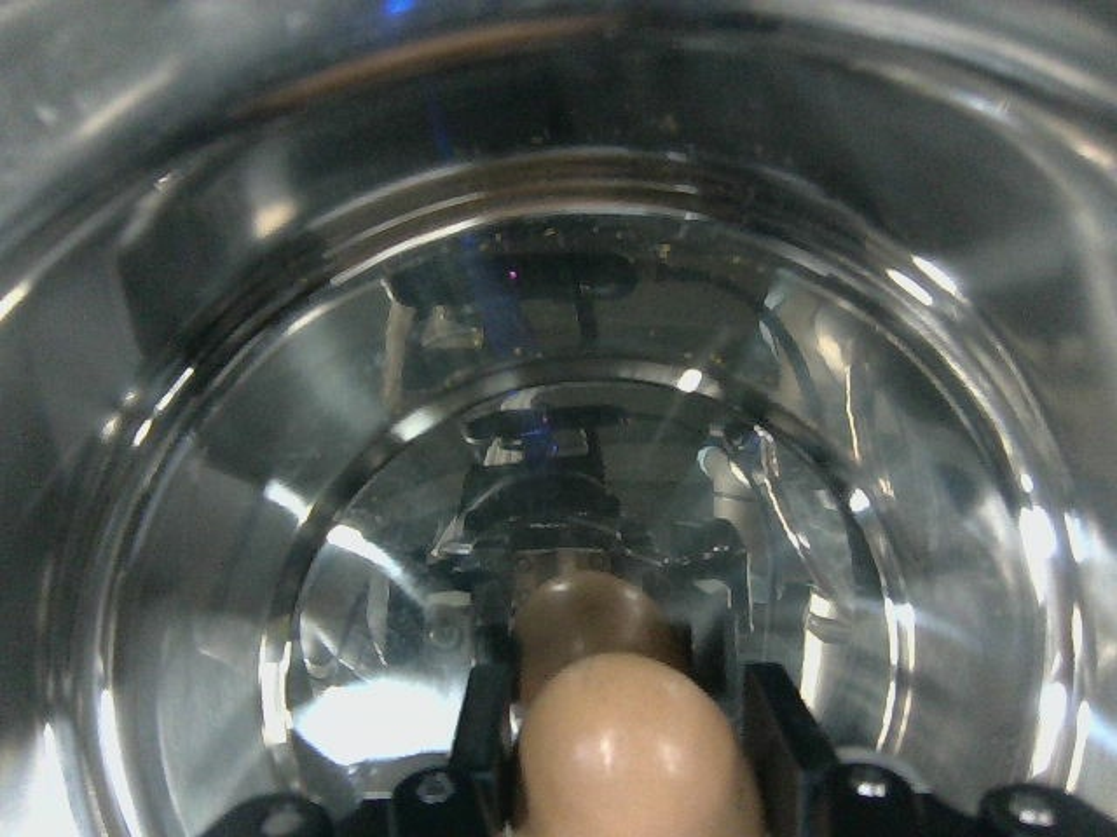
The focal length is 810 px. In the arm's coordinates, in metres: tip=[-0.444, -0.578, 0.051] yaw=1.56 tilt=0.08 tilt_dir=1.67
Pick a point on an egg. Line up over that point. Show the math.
Egg: at (637, 748)
Going straight down, the gripper lands at: (625, 710)
Gap right in the image ≈ -0.003 m
Gap up in the image ≈ 0.011 m (as if seen from straight overhead; perspective puts the point's pixel below the landing spot)
Image right, in the arm's axes = (cos(yaw), sin(yaw)) = (cos(1.56), sin(1.56)) = (0.011, 1.000)
Image up, in the arm's axes = (-sin(yaw), cos(yaw)) = (-1.000, 0.011)
Move = gap right * image right + gap up * image up = -0.003 * (0.011, 1.000) + 0.011 * (-1.000, 0.011) = (-0.011, -0.003) m
New position = tip + move = (-0.444, -0.578) + (-0.011, -0.003) = (-0.455, -0.581) m
Length of the move = sqrt((-0.011)^2 + (-0.003)^2) = 0.011 m
Lined up before the move (within 0.02 m)? 0.011 < 0.02, so yes
